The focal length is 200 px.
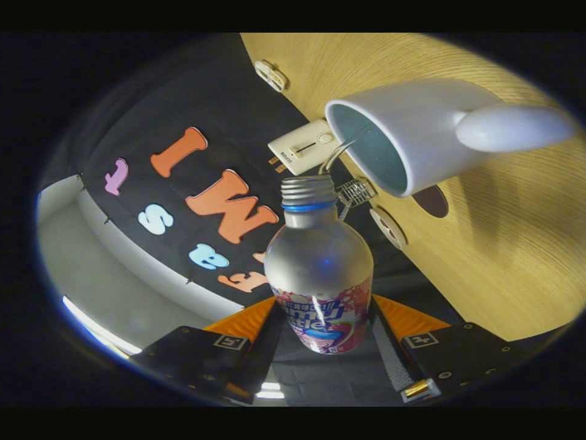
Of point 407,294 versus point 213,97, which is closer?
point 213,97

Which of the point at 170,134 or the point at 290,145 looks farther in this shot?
the point at 170,134

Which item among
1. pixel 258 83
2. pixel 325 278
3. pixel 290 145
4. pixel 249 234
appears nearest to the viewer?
pixel 325 278

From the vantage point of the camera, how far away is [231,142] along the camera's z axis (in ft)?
2.40

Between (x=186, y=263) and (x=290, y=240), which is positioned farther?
(x=186, y=263)

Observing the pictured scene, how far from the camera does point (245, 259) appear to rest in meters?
1.15

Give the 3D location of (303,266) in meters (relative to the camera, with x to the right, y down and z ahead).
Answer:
(0.005, 0.025, 0.094)

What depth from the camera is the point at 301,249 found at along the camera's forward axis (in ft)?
0.32

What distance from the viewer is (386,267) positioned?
1.25 meters

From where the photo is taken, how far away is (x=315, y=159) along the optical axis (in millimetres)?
459

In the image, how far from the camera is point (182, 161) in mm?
740

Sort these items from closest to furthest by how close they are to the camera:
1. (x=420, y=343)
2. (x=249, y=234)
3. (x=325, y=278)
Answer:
1. (x=420, y=343)
2. (x=325, y=278)
3. (x=249, y=234)

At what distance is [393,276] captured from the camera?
1195mm

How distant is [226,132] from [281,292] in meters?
0.79

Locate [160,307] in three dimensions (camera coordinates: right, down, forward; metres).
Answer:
(-1.319, 0.919, 1.419)

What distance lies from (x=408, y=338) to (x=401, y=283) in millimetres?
1343

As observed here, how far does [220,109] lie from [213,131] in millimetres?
108

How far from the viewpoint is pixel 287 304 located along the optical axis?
0.10 metres

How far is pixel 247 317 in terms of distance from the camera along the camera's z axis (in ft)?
0.34

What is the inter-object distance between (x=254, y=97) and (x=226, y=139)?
223 mm

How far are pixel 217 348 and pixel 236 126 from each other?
2.689 ft

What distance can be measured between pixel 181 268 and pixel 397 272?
1.45 meters

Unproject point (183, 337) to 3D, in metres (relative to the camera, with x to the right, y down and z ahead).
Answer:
(-0.057, 0.063, 0.070)
